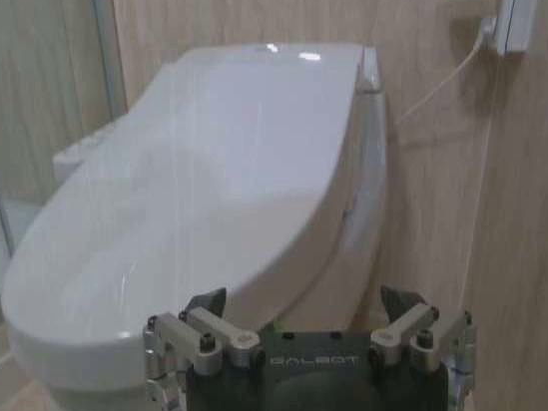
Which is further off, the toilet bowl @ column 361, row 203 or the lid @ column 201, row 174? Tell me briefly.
That's the toilet bowl.
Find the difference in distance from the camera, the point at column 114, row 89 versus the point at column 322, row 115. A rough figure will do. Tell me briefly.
Approximately 563 millimetres.
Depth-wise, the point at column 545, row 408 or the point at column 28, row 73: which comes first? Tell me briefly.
It looks like the point at column 545, row 408 is nearer.
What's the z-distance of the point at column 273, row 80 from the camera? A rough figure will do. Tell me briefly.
513 millimetres from the camera.
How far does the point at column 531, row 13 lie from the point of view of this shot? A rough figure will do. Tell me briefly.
Depth: 525 millimetres.
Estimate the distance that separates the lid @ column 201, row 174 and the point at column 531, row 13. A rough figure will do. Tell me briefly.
It comes to 594 millimetres.
